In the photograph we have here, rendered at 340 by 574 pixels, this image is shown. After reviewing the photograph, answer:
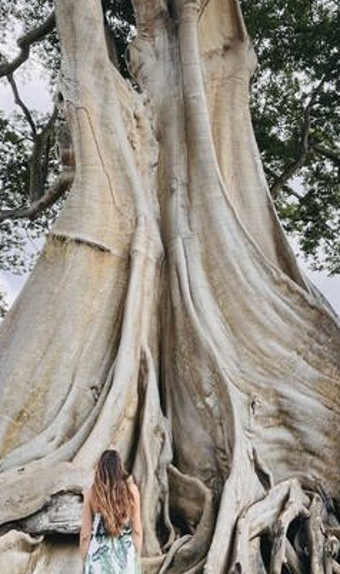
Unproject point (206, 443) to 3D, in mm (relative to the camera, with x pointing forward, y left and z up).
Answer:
(4988, -276, -1219)

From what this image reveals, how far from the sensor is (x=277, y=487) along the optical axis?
4772 millimetres

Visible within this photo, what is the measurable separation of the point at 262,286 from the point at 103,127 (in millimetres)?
2088

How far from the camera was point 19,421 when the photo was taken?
444 cm

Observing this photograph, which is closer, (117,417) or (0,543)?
(0,543)

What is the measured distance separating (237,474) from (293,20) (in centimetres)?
849

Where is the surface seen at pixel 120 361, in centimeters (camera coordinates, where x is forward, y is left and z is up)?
(484, 39, -58)

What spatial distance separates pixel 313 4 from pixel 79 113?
22.3ft

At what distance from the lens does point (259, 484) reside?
15.7ft

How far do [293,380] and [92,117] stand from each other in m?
2.98

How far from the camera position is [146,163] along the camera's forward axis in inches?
250

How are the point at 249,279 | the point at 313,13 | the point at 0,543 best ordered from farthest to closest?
the point at 313,13 > the point at 249,279 > the point at 0,543

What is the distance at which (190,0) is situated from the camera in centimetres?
713

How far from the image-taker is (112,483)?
8.63 feet

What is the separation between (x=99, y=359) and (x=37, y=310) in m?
0.63

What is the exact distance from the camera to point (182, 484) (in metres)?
4.76

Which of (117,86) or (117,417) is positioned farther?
(117,86)

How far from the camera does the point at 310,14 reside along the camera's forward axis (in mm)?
10559

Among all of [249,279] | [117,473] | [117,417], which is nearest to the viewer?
[117,473]

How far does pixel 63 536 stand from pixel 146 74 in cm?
519

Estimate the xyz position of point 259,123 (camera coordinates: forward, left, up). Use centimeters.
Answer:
(1168, -166, 307)

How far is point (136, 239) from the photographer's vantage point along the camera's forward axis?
5476mm

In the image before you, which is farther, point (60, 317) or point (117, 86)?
point (117, 86)
